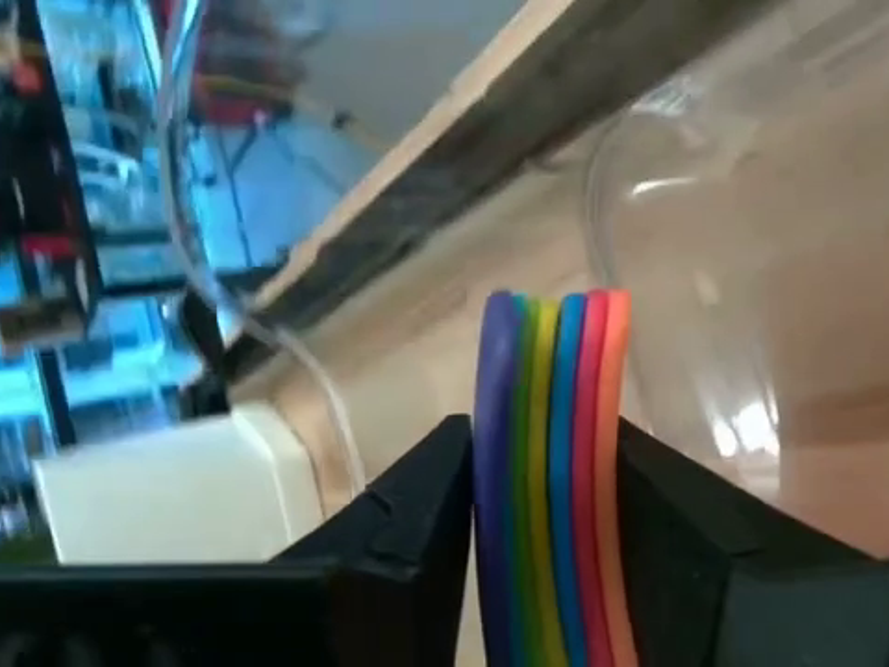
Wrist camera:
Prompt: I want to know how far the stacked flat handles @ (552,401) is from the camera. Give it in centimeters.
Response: ~8.6 centimeters

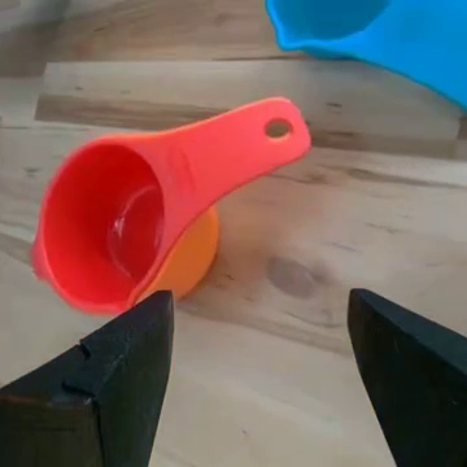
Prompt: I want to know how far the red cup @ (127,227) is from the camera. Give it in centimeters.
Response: ~23.7 centimeters

